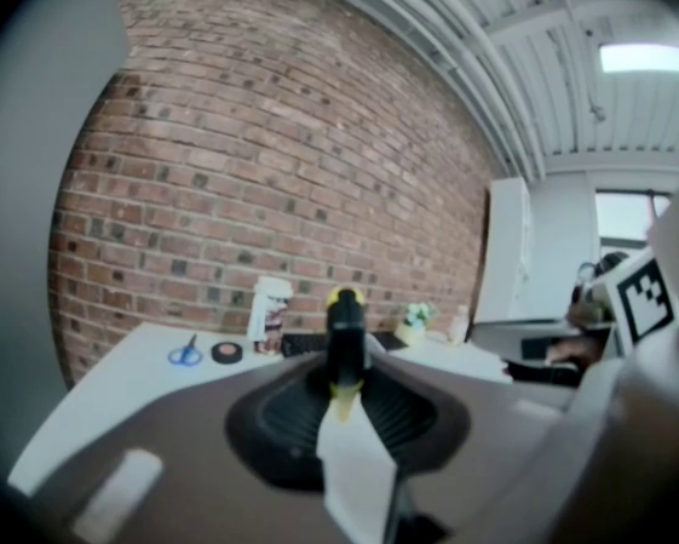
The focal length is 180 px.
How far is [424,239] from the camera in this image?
82.0 centimetres

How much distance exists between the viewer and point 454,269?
1012 mm

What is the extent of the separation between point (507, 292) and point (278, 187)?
1.47 meters

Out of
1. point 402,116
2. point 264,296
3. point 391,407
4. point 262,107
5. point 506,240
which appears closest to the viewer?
point 391,407

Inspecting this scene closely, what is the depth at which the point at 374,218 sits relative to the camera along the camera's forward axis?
657 millimetres

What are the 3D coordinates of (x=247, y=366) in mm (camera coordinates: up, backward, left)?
(-207, -350, 199)

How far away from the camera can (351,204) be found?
60.1 cm

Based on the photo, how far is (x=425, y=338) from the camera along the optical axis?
29.22 inches

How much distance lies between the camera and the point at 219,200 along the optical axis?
0.41 m

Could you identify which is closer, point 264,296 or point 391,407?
point 391,407

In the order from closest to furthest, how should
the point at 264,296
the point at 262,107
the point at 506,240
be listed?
the point at 264,296 → the point at 262,107 → the point at 506,240

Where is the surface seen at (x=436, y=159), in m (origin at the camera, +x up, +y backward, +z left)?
(0.603, -0.810, -0.522)

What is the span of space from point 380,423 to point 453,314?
1259mm

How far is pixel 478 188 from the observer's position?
3.654ft

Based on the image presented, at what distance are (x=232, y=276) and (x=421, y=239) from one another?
2.573ft

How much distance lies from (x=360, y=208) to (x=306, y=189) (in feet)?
0.67

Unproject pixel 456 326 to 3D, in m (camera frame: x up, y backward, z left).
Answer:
(-0.235, -0.680, -0.495)

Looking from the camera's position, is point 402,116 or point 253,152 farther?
point 402,116

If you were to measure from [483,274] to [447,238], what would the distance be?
745 mm

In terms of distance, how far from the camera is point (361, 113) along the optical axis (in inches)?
22.13

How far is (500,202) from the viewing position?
3.470ft

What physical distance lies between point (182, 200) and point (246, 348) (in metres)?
0.41

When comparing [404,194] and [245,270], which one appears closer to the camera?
[245,270]
